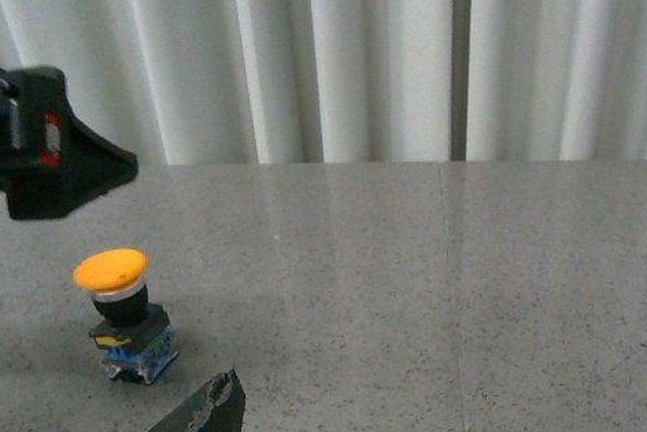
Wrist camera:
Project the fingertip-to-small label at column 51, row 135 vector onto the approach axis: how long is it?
17.4 cm or so.
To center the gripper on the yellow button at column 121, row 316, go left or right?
Hmm, left.
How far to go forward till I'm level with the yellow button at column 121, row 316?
The yellow button at column 121, row 316: 17.6 cm.
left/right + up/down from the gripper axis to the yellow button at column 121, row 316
It's 16.9 cm left and 11.2 cm down.
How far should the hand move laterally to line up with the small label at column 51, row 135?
It's 17.3 cm left.
